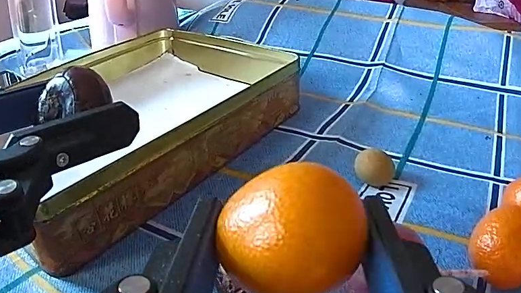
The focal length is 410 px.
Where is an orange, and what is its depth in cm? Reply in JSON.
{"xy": [293, 230], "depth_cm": 9.1}
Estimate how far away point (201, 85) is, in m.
0.44
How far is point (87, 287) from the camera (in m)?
0.20
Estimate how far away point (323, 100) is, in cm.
42.5
